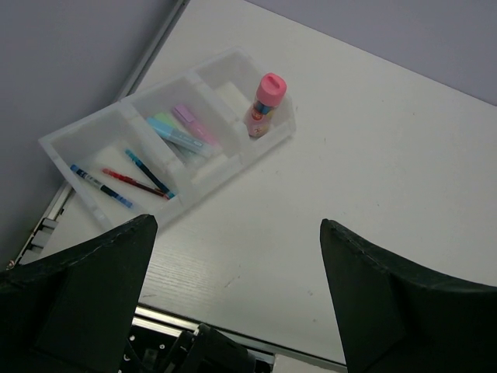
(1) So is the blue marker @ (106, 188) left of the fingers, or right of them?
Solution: Left
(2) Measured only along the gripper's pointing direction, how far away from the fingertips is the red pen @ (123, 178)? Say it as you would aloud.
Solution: Two hundred thirty millimetres
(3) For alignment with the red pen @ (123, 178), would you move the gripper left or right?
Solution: Left
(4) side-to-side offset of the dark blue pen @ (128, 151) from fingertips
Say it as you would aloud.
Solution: Left by one hundred ninety millimetres
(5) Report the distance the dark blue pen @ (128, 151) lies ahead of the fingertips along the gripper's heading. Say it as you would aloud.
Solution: Two hundred seventy-five millimetres
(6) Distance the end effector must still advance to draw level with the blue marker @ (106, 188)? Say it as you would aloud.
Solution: Two hundred nine millimetres
